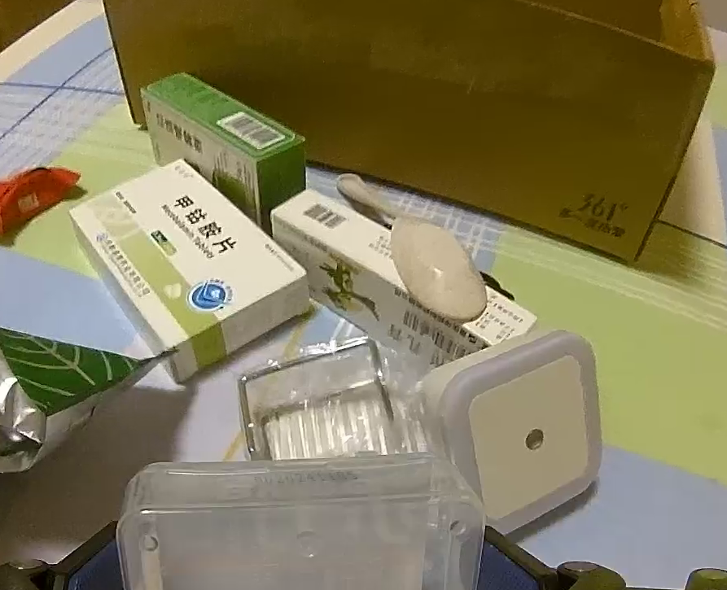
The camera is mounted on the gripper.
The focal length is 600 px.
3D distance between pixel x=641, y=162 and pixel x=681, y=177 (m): 0.132
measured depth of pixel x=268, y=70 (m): 0.307
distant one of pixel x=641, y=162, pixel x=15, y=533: pixel x=641, y=162
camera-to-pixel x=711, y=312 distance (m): 0.306
